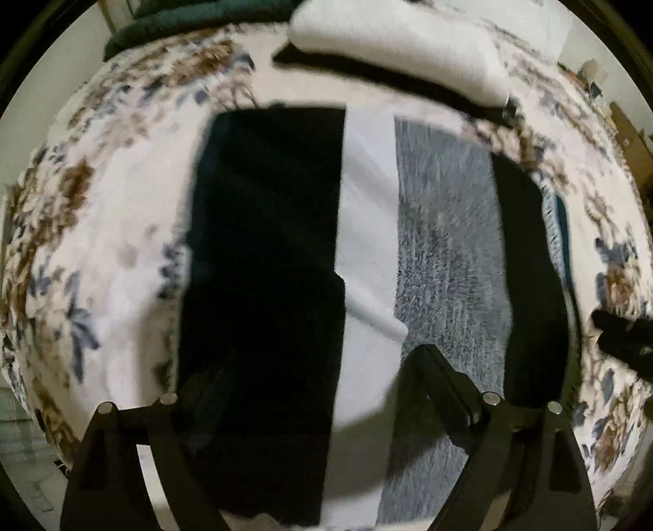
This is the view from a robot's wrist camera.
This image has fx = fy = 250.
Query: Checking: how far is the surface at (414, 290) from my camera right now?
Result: 5.4 inches
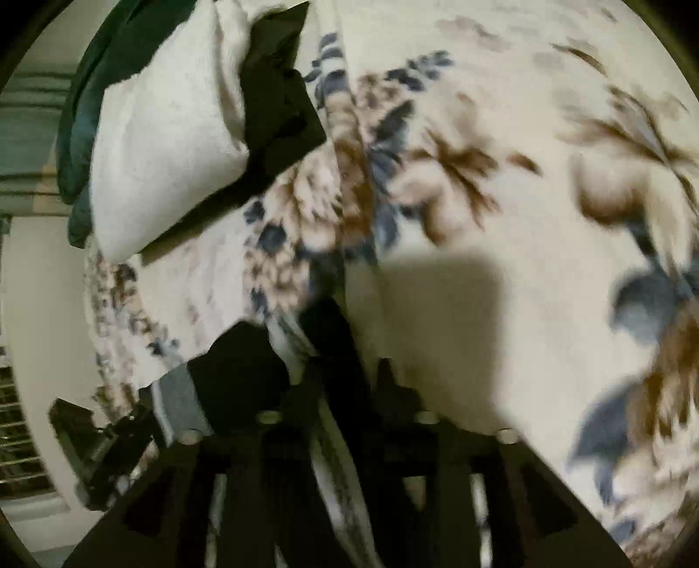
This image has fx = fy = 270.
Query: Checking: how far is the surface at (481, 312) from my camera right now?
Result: 4.6 inches
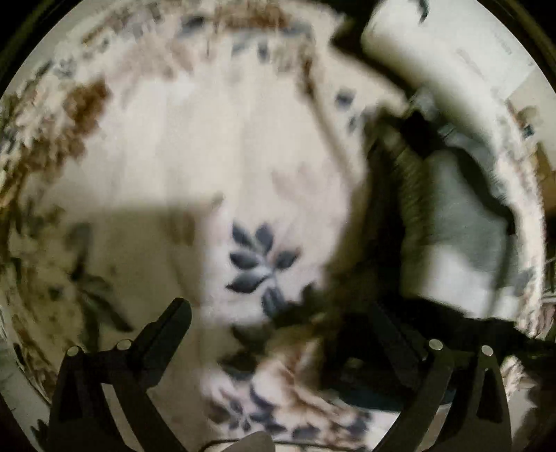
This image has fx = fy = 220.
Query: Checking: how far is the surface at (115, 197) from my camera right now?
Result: 4.9 inches
